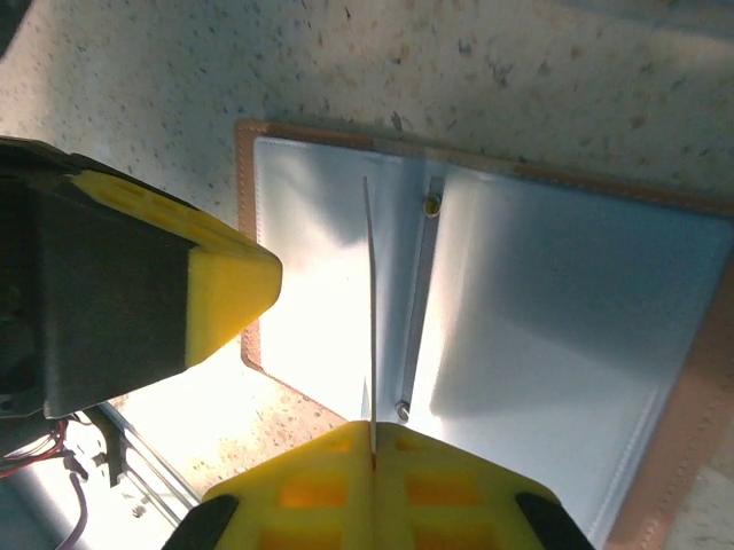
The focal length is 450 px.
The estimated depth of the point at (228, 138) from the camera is one hundred seventy-three millimetres.
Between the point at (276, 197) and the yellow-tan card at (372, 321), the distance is sixty-four millimetres.
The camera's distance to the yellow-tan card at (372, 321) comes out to one hundred thirty-three millimetres.
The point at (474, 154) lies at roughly one hundred nineteen millimetres from the camera.
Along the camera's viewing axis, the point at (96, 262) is one hundred four millimetres out.
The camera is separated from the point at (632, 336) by one hundred seven millimetres.
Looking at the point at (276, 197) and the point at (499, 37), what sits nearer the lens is the point at (499, 37).
